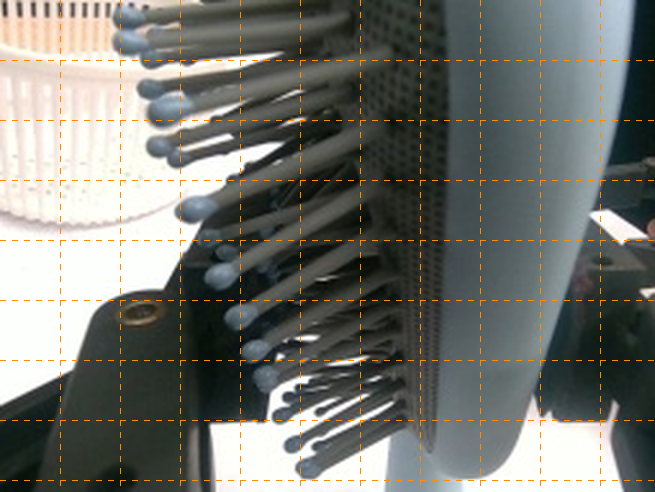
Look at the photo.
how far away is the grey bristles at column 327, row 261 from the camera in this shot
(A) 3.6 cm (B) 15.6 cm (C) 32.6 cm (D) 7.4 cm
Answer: D
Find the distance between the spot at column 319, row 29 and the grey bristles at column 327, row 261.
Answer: 2.9 cm
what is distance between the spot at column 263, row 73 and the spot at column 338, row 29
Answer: 1.0 cm
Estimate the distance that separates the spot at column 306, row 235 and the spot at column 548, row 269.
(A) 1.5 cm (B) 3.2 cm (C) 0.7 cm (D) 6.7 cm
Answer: B
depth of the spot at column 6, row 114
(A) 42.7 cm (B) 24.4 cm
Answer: B
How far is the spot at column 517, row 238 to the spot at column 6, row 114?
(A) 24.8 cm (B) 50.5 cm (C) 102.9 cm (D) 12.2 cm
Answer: A
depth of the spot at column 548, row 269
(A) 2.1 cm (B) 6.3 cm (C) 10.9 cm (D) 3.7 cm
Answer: B
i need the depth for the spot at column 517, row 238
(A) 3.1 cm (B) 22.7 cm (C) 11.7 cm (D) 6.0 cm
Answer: D
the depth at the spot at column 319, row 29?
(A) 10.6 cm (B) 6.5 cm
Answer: B
